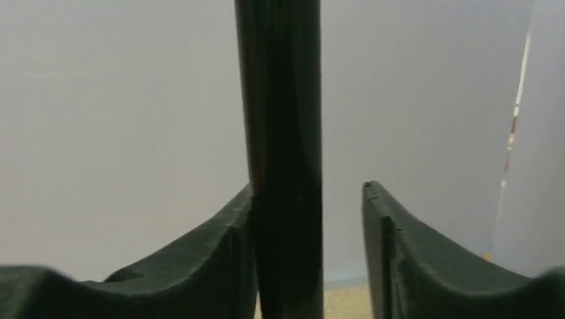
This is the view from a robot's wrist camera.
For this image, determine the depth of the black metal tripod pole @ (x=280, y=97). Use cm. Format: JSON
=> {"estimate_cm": 10.1}
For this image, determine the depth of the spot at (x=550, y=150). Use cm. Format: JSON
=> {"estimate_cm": 47.8}
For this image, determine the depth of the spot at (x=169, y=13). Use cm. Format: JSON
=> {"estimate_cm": 45.6}
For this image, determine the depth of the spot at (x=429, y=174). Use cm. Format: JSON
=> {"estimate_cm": 55.7}
